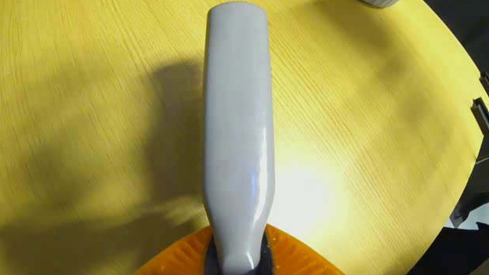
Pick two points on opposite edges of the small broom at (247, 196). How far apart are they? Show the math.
True size: about 3.1 cm
Opposite edges: (204, 196), (273, 196)
Apparent size = 273 - 204 = 69 px
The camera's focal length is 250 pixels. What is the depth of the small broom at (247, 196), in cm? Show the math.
Depth = focal length * true size / apparent size = 250 * 3.1 / 69 = 11.2 cm
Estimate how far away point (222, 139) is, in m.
0.11
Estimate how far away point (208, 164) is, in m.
0.11
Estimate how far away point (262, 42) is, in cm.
12.8
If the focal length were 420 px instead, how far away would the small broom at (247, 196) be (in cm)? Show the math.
Depth = focal length * true size / apparent size = 420 * 3.1 / 69 = 18.9 cm
